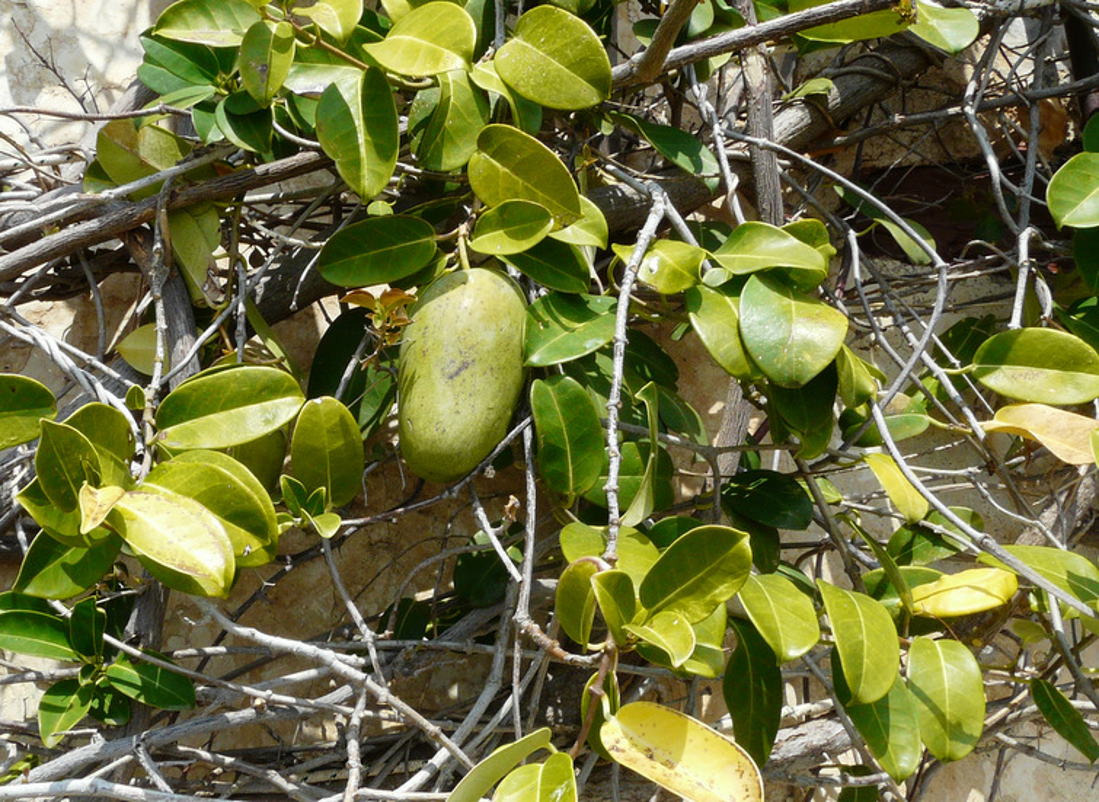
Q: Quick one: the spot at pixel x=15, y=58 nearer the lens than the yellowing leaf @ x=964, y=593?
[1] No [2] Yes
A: [1] No
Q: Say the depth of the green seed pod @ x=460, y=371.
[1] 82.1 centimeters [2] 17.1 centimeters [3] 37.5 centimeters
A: [1] 82.1 centimeters
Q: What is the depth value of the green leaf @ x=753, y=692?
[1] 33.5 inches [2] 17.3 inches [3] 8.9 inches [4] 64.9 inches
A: [1] 33.5 inches
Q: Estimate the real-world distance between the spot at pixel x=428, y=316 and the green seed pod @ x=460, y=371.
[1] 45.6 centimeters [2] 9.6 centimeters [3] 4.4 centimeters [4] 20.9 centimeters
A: [3] 4.4 centimeters
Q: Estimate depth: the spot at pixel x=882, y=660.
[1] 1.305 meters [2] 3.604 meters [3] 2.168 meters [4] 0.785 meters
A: [4] 0.785 meters
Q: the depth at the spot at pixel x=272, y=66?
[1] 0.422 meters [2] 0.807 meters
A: [2] 0.807 meters
